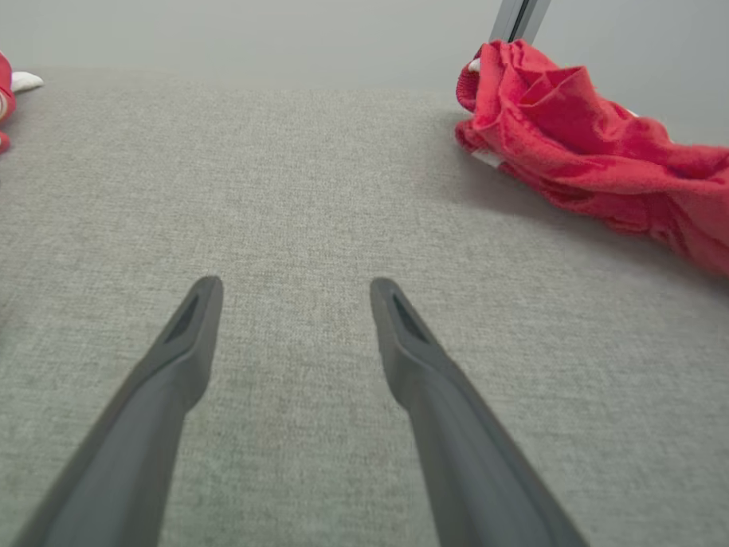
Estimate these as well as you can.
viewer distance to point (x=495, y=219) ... 7.9 inches
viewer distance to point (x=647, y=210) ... 7.8 inches
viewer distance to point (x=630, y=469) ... 5.1 inches
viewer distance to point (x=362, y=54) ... 23.2 inches
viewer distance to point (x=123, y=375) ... 4.6 inches
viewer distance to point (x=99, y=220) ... 6.3 inches
